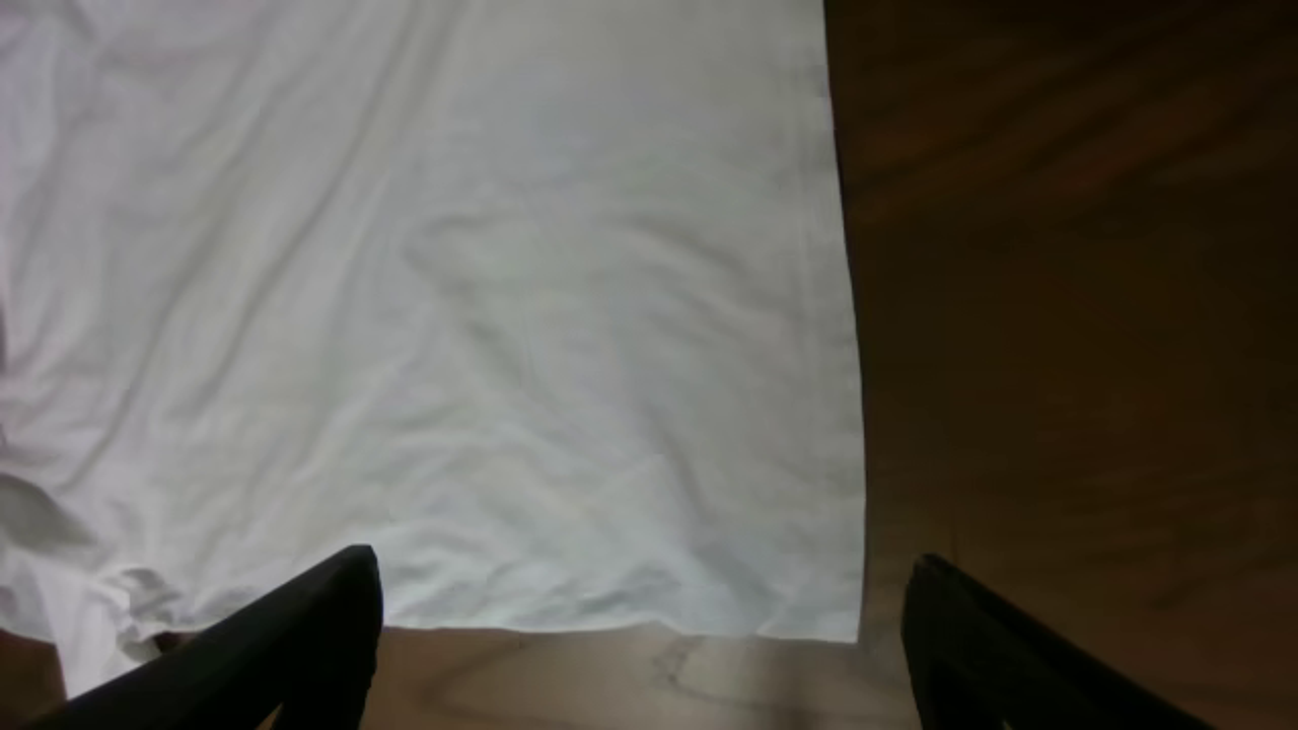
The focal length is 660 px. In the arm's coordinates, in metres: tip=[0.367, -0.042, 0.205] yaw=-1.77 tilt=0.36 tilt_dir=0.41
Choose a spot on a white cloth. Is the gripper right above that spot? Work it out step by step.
White cloth: at (426, 295)
Where the gripper would land: (742, 375)
Gap right in the image ≈ -0.160 m
Gap up in the image ≈ 0.035 m
Image right, in the arm's axes = (cos(yaw), sin(yaw)) = (cos(-1.77), sin(-1.77)) = (-0.198, -0.980)
Image up, in the arm's axes = (-sin(yaw), cos(yaw)) = (0.980, -0.198)
Move = gap right * image right + gap up * image up = -0.160 * (-0.198, -0.980) + 0.035 * (0.980, -0.198) = (0.066, 0.150) m
Goal = tip + move = (0.367, -0.042) + (0.066, 0.150) = (0.433, 0.108) m
Length of the move = sqrt(0.066^2 + 0.150^2) = 0.164 m
Lined up (within 0.02 m)? 0.164 >= 0.02, so no
